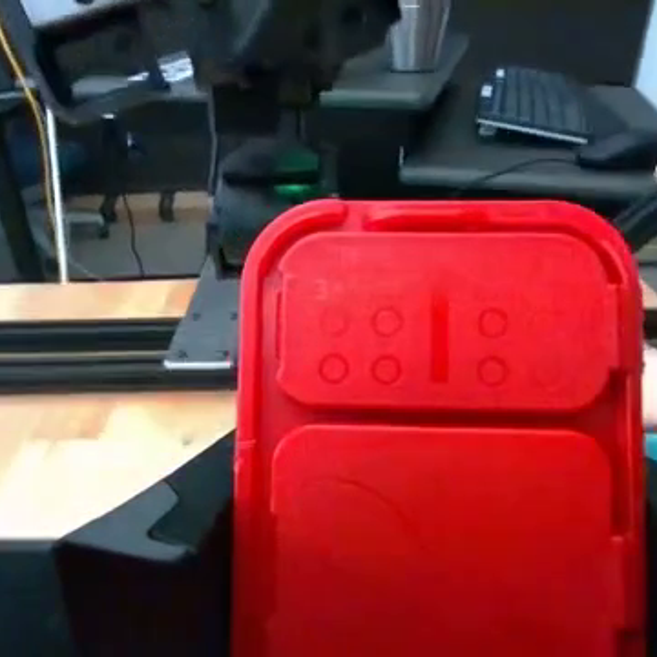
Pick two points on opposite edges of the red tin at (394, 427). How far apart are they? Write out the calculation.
True size ≈ 4.5 cm
Endpoints: (238, 427), (643, 427)
Size in pixels = 643 − 238 = 405 px
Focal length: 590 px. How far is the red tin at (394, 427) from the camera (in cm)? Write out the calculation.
Depth = focal length × true size ÷ size in pixels = 590 × 4.5 ÷ 405 = 6.6 cm
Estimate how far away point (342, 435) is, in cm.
6.4
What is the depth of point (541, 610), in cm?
6.2
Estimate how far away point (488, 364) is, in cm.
6.5
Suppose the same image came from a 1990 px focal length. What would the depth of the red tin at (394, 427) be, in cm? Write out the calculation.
Depth = focal length × true size ÷ size in pixels = 1990 × 4.5 ÷ 405 = 22.1 cm
